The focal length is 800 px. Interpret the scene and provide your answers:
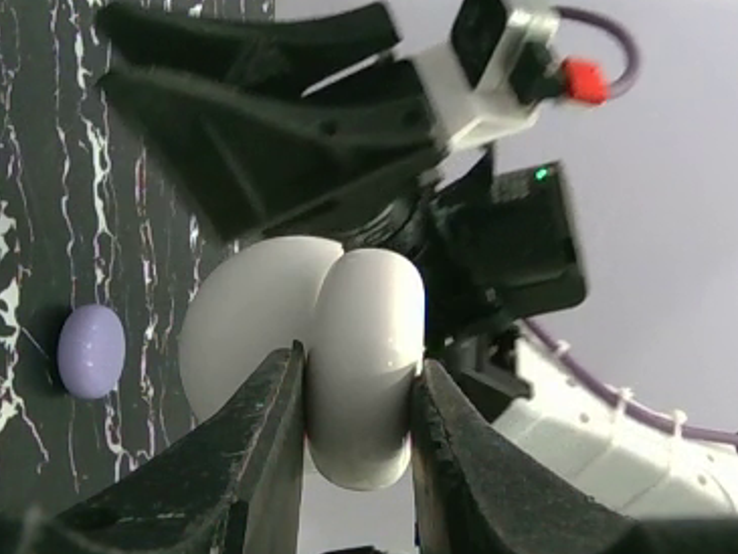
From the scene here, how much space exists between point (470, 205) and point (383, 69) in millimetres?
83

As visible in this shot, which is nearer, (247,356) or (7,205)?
(247,356)

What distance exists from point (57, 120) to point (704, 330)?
0.673m

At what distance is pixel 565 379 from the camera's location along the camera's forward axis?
0.447 m

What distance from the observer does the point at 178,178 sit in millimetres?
301

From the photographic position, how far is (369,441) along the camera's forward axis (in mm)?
139

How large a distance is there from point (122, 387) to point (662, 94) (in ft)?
1.993

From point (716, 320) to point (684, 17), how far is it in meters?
0.311

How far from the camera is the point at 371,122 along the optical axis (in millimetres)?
302

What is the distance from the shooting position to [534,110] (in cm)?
32.7

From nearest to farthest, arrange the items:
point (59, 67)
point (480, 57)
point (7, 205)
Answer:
point (480, 57)
point (7, 205)
point (59, 67)

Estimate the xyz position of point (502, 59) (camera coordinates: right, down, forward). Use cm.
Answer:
(5.4, -8.8, 32.1)

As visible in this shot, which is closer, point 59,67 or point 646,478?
point 59,67

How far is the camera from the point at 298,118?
296mm

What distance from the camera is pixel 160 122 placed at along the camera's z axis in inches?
11.16

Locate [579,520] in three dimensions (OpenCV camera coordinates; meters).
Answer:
(0.019, 0.023, 0.073)

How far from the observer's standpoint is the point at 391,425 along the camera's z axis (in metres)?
0.138

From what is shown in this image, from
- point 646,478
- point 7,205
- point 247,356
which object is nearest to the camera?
point 247,356

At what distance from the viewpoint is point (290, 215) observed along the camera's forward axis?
1.045 ft

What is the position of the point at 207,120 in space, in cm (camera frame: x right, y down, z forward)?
(-5.9, -5.7, 28.8)

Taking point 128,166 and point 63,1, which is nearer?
point 63,1

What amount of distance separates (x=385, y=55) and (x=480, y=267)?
0.110 metres

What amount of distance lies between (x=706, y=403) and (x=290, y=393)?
2.635 feet
